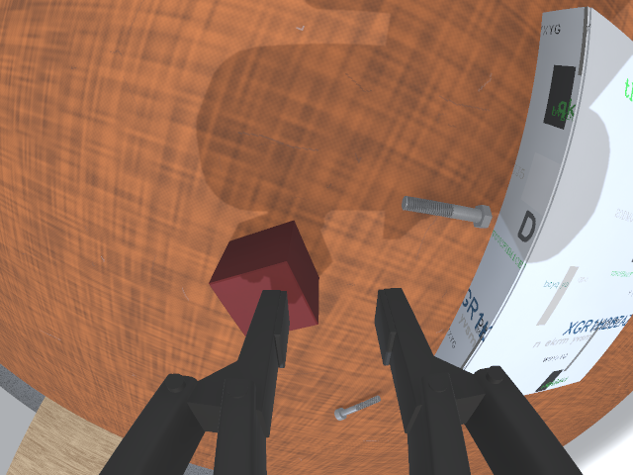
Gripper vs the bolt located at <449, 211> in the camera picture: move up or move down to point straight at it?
up

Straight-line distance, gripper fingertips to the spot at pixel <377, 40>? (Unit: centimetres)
9.4 cm

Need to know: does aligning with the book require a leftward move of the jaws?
no

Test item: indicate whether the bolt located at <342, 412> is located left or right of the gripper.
right

